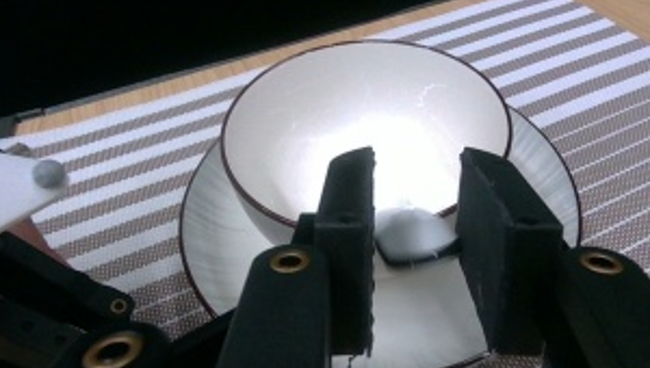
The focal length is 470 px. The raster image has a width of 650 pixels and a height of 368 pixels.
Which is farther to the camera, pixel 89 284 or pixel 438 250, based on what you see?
pixel 89 284

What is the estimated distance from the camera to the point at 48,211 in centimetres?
27.7

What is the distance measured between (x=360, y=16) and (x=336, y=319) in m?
1.357

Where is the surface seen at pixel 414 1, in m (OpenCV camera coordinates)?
(0.268, -0.544, 1.360)

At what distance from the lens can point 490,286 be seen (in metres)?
0.082

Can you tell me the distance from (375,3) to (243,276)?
1.251 meters

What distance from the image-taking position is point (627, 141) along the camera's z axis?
25.8cm

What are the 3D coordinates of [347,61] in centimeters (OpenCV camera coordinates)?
(1.2, -6.0, 22.7)

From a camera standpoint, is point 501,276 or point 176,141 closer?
point 501,276

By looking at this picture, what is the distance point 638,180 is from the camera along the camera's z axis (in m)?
0.238

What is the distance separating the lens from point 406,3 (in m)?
1.354

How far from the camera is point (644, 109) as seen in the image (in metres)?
0.274

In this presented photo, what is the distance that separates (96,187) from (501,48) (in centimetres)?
28.6

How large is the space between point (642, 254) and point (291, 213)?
0.544 feet

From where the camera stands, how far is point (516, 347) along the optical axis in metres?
0.080

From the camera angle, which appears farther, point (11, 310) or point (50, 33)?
point (50, 33)

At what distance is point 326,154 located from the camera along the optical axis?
0.229 m
